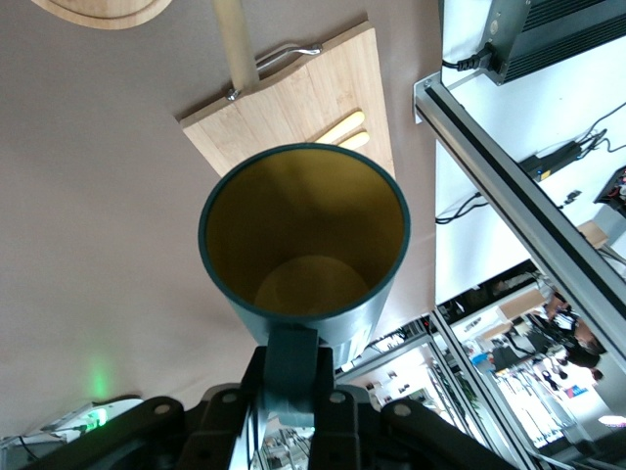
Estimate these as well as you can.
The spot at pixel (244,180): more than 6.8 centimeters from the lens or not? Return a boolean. True
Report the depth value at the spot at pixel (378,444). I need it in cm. 10.7
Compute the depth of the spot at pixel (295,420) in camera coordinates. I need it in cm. 13.4
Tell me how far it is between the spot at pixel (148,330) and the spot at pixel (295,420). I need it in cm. 73.7
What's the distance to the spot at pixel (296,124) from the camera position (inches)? 18.8
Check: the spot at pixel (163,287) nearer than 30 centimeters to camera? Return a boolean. False
